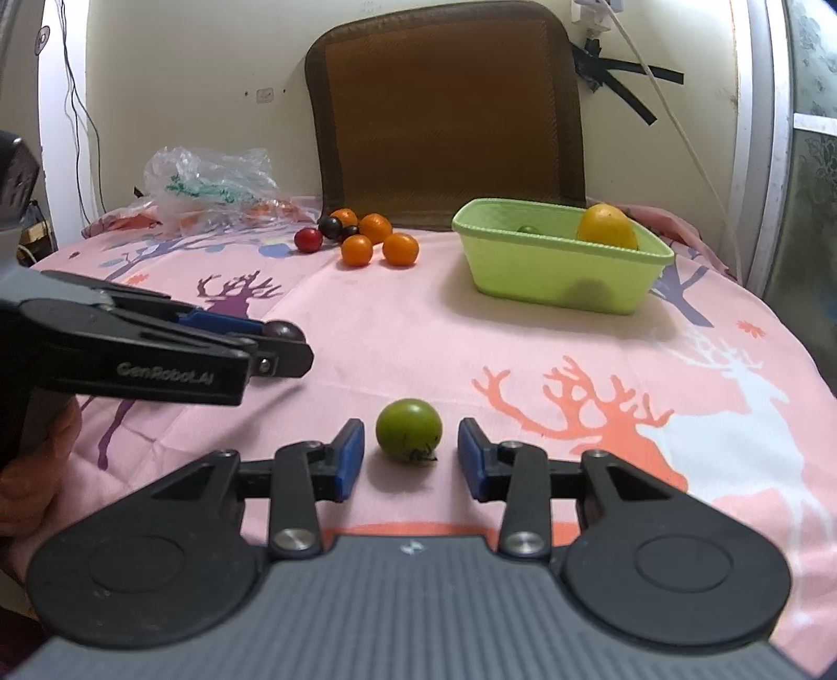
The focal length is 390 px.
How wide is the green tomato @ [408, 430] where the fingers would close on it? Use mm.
25 millimetres
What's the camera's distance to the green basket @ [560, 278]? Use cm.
25.5 centimetres
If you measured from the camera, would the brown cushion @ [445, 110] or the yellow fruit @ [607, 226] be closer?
the yellow fruit
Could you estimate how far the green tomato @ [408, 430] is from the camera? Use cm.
13.7 centimetres
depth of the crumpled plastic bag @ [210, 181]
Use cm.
50.3 centimetres
